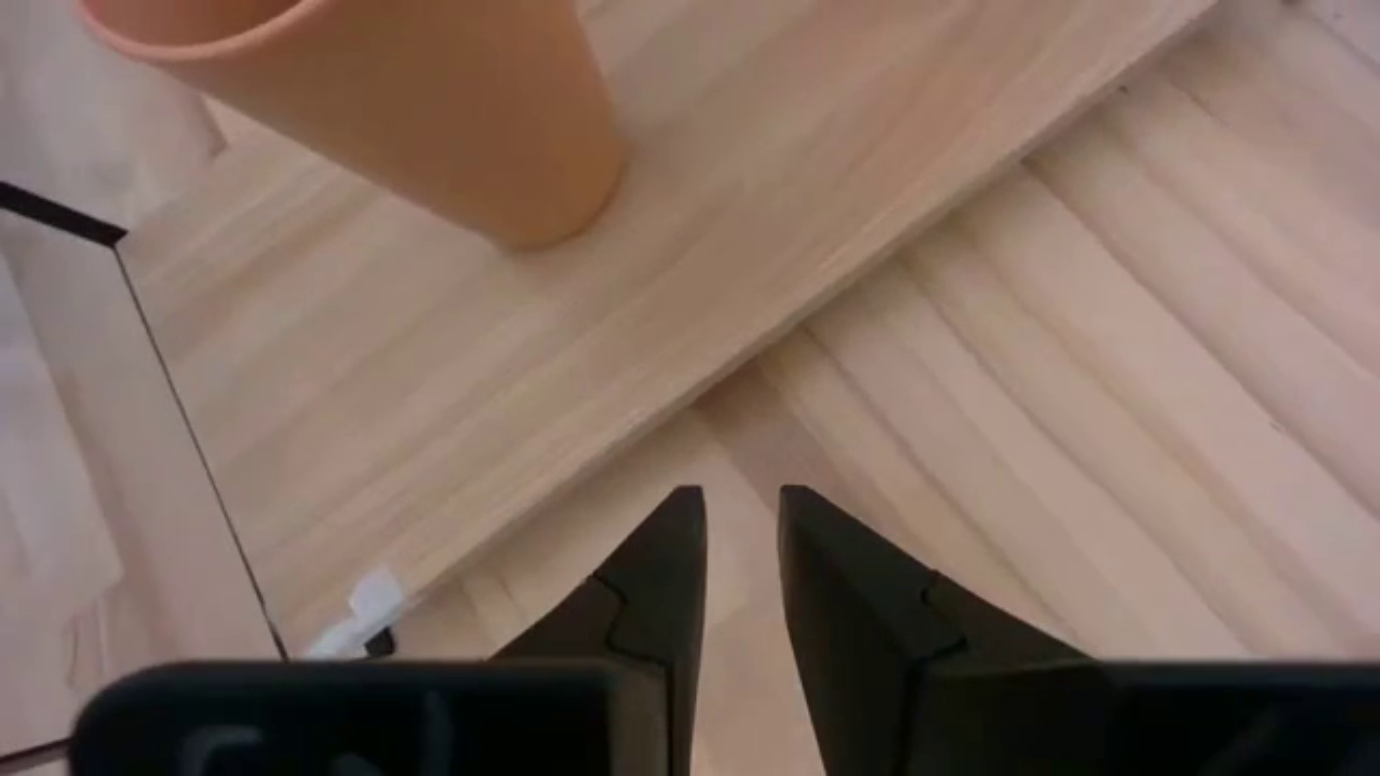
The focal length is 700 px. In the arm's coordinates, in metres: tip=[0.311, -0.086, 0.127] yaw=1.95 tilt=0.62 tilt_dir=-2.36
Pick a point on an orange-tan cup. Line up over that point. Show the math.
Orange-tan cup: at (410, 108)
Spot straight below the gripper: (825, 527)
Error right in the image ≈ -0.068 m
Error up in the image ≈ 0.081 m
Image right, in the arm's axes = (cos(yaw), sin(yaw)) = (cos(1.95), sin(1.95)) = (-0.370, 0.929)
Image up, in the arm's axes = (-sin(yaw), cos(yaw)) = (-0.929, -0.370)
Move = error right × image right + error up × image up = -0.068 × (-0.370, 0.929) + 0.081 × (-0.929, -0.370) = (-0.050, -0.093) m
Goal = tip + move = (0.311, -0.086) + (-0.050, -0.093) = (0.261, -0.179) m
Distance to move = √((-0.050)² + (-0.093)²) = 0.106 m
Lined up before the move (within 0.02 m)? 0.106 ≥ 0.02, so no
